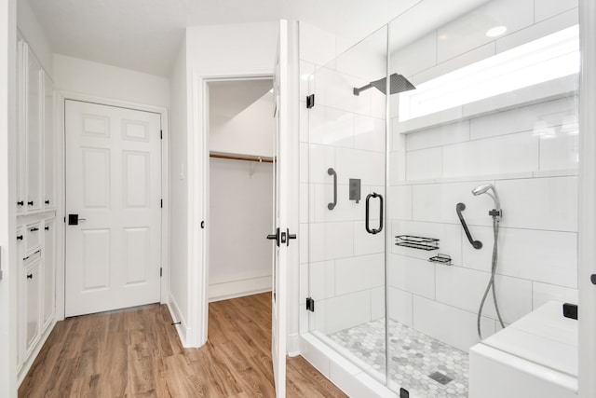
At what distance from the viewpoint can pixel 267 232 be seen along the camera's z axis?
12.0ft

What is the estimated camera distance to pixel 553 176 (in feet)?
4.37

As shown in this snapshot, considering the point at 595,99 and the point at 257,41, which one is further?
the point at 257,41

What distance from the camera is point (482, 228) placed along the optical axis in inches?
65.5

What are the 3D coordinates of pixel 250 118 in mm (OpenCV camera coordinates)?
(-593, -991, 3551)

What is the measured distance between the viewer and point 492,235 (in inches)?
63.9

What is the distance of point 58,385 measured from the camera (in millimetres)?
1696

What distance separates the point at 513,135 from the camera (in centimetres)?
152

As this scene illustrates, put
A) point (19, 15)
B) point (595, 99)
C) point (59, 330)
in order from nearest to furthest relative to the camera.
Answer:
1. point (595, 99)
2. point (19, 15)
3. point (59, 330)

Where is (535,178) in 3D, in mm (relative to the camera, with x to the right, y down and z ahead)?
(1169, -101, 1410)

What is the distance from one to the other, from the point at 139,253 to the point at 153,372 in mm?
1438

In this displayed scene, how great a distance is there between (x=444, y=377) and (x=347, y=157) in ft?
4.72

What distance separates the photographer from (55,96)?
255 cm

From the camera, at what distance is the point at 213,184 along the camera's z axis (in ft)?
10.9

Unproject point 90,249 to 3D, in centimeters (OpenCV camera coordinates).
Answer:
(-199, 48, 275)

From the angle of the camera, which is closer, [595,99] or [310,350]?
[595,99]

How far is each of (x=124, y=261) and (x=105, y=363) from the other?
1.18 meters

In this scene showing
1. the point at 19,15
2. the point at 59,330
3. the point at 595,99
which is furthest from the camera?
the point at 59,330

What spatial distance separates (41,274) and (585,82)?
3083 millimetres

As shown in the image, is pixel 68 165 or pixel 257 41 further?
pixel 68 165

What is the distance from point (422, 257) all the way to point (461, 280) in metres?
0.25

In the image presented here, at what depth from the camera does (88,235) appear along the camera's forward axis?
2744 millimetres

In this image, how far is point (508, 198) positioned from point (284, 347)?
4.61 ft
